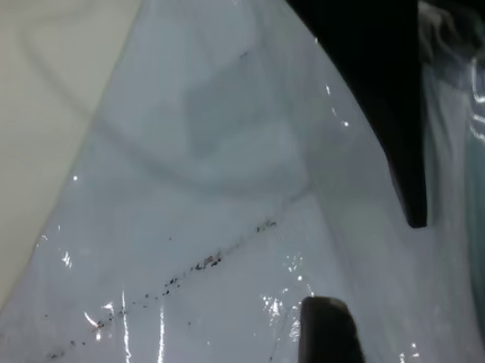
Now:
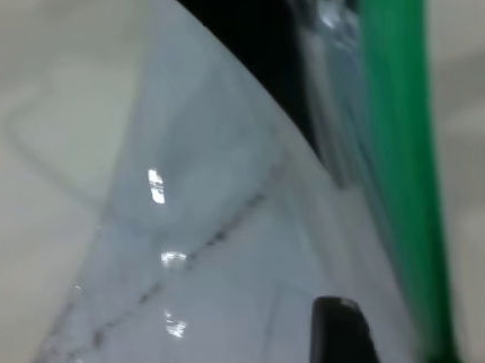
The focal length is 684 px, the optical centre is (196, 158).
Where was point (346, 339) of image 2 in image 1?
on the gripper
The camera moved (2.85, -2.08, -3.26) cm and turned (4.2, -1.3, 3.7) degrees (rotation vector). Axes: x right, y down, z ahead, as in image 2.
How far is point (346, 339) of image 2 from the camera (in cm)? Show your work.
Match in image 1: it moves with the camera, so can't triangulate
Estimated depth ≈ 10.7 cm
